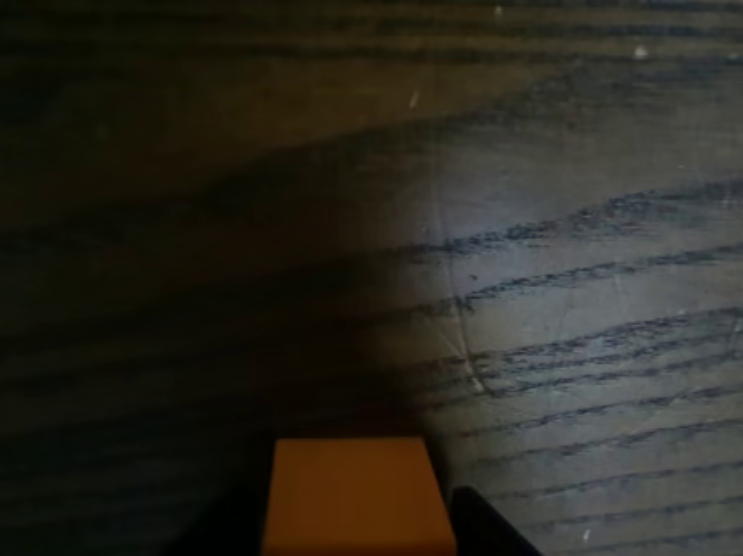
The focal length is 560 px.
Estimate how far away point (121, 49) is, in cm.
7.6
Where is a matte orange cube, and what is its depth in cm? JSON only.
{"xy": [358, 532], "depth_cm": 7.5}
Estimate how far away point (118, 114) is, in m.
0.079
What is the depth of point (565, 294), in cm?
9.0
